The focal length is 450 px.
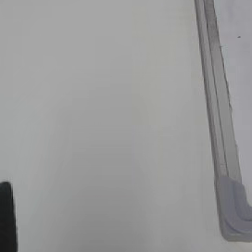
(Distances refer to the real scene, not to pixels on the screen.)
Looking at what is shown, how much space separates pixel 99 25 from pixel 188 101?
0.144 meters

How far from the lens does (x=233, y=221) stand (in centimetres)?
35.8

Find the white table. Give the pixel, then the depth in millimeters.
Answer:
(57, 72), 468 millimeters

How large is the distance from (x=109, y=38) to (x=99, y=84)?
0.211 ft

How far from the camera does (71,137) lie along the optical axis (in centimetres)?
42.1

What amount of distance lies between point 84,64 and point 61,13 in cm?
8.7

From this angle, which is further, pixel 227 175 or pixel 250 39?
pixel 250 39

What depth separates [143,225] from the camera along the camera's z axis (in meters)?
0.367

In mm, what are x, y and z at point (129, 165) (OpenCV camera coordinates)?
(3, 34, 399)

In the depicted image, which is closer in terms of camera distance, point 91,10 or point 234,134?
point 234,134

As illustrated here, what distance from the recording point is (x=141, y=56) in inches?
18.51

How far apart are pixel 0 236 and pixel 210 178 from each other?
0.292 m

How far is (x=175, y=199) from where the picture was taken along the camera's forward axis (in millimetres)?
377

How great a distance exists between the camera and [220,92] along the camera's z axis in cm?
43.1

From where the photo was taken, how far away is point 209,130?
0.413 metres

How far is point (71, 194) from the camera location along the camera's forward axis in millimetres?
388

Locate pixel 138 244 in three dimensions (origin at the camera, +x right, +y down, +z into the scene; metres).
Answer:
(0.010, 0.091, 0.359)
